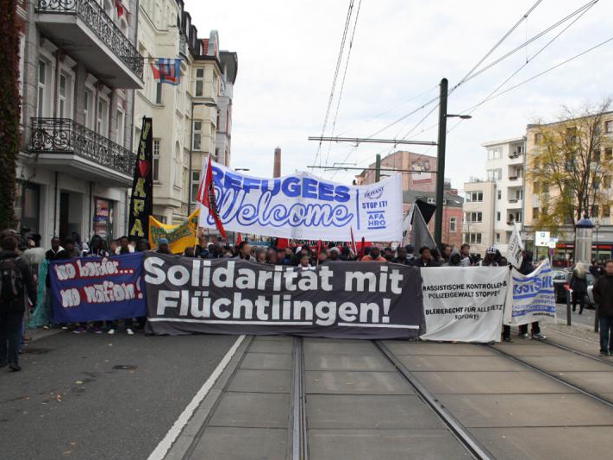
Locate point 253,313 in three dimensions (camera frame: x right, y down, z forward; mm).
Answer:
(-1003, 1570, 11943)

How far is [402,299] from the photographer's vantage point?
473 inches

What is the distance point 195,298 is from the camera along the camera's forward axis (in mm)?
11925

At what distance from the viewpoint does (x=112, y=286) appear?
11985mm

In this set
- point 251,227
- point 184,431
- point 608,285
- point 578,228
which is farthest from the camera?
point 578,228

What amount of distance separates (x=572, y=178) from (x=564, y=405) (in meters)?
42.9

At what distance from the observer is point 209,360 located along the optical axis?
30.5ft

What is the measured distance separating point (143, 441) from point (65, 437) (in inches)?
27.2

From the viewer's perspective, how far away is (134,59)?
24580 mm

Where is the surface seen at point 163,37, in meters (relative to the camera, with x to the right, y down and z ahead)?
(-8.32, -11.17, 36.98)

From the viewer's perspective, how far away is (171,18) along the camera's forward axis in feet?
126

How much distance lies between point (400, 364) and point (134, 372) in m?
3.75

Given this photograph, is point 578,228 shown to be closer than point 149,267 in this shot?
No

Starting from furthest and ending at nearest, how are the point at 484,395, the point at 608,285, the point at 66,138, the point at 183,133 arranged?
the point at 183,133
the point at 66,138
the point at 608,285
the point at 484,395

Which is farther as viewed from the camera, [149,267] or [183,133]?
[183,133]

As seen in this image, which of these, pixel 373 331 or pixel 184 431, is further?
pixel 373 331

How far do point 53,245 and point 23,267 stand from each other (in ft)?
14.5

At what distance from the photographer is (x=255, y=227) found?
13756mm

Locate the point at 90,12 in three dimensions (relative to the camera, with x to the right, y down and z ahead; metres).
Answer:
(-6.78, -6.81, 19.94)

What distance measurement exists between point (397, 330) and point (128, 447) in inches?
289

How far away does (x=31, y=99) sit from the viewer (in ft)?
58.9

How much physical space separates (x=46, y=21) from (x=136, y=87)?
7887mm

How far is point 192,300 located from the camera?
11910 millimetres
